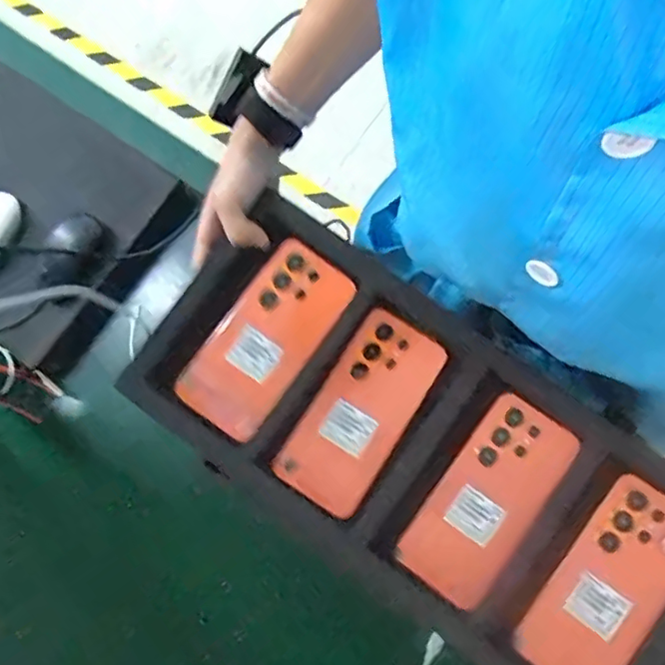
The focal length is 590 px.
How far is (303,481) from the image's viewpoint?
1.655ft

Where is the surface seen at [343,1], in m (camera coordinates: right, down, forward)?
(0.010, -0.279, 0.487)

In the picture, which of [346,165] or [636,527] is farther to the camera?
[346,165]

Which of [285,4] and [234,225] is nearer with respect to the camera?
[234,225]

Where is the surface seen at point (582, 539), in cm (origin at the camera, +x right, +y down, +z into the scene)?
(20.4, 16.9, 48.3)

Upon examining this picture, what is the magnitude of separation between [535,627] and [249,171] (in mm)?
446

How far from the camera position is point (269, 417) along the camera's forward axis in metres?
0.511

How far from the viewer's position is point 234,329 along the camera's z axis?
1.699 feet

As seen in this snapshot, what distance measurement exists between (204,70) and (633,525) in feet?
5.272

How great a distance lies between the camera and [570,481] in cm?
48.9

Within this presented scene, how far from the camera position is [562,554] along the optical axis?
48.2 centimetres

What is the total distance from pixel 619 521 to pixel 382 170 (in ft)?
4.058

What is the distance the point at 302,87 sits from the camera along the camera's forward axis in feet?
1.670

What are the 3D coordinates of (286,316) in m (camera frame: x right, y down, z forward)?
(-0.041, -0.015, 0.521)

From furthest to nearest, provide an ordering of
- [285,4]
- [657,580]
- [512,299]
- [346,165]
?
[285,4]
[346,165]
[657,580]
[512,299]

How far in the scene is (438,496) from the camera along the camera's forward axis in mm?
499

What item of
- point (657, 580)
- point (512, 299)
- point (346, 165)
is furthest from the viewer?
point (346, 165)

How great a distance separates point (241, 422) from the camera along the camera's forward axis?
510 mm

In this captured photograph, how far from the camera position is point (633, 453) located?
485mm

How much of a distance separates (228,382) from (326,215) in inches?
41.09

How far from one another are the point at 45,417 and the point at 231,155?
1.346 ft

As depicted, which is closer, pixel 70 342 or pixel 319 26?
pixel 319 26

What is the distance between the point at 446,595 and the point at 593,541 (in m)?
0.127
